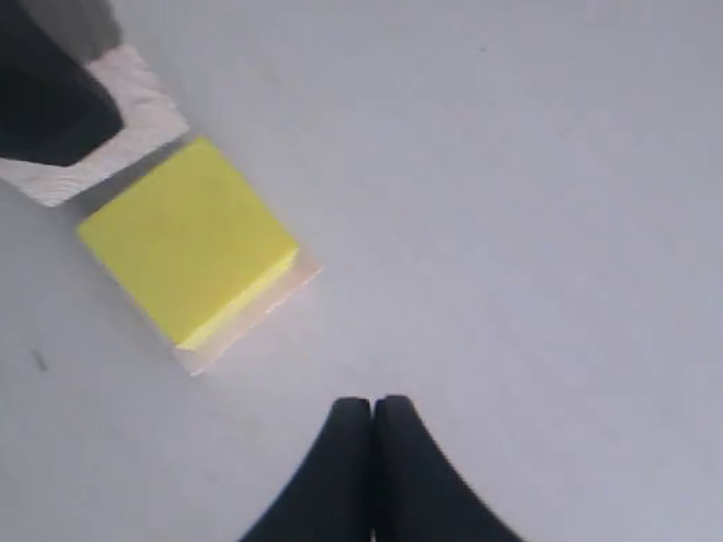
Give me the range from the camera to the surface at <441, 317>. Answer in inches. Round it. 16 inches.
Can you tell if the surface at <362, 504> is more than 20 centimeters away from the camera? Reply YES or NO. NO.
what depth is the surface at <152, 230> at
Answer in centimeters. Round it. 26 centimeters.
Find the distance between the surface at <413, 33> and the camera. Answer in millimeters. 435 millimeters.
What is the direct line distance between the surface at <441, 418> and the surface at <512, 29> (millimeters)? 255 millimeters.
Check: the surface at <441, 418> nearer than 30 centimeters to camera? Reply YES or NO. NO.
